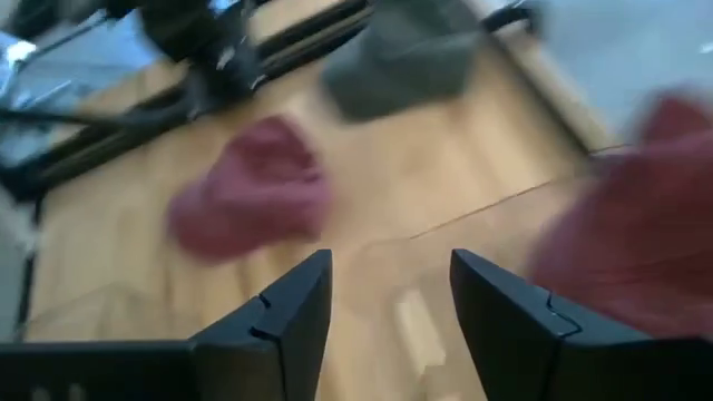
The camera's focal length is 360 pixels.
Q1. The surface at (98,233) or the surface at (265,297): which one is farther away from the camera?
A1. surface at (98,233)

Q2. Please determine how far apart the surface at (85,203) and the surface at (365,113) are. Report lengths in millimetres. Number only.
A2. 468

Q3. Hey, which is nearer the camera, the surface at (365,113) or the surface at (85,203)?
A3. surface at (365,113)

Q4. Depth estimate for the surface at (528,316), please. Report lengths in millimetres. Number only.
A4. 66

